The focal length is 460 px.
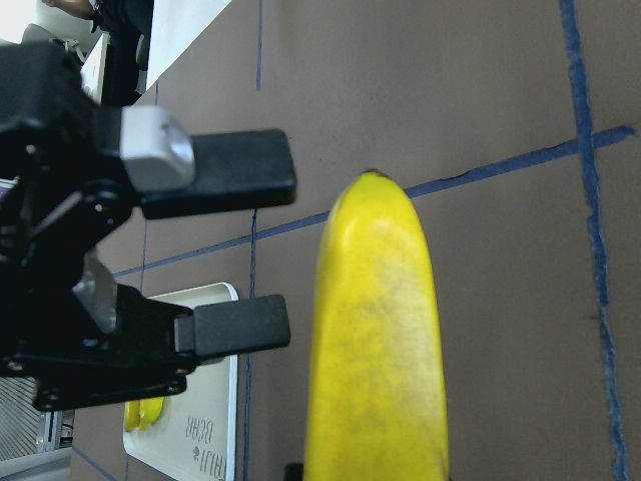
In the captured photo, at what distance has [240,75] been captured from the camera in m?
0.69

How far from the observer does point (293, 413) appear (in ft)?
1.61

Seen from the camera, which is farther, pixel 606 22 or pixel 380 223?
pixel 606 22

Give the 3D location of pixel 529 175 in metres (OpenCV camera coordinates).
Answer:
(0.146, -0.044, 0.325)

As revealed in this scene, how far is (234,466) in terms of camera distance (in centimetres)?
56.0

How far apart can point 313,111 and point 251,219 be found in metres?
0.17

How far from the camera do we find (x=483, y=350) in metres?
0.34

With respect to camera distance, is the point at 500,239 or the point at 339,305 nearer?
the point at 339,305

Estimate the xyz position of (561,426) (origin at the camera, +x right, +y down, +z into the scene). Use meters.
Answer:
(0.150, 0.117, 0.288)

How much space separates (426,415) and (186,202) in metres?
0.08

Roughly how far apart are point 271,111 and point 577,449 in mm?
490

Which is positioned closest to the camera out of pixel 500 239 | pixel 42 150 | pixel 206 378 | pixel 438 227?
pixel 42 150

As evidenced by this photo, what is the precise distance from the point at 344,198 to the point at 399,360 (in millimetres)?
50

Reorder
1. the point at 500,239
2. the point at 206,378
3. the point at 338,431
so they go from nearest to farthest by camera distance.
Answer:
the point at 338,431
the point at 500,239
the point at 206,378

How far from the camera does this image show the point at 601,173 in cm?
29.0

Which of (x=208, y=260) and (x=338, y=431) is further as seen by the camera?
(x=208, y=260)

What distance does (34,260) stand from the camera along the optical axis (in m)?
0.11

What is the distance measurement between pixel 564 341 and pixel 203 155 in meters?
0.27

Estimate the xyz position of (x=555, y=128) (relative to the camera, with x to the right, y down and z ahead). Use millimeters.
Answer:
(159, -75, 315)

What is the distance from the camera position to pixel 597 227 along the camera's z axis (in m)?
0.29

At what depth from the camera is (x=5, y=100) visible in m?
0.09

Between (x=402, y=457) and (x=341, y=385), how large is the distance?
0.02 metres

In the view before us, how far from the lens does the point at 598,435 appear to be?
272 mm
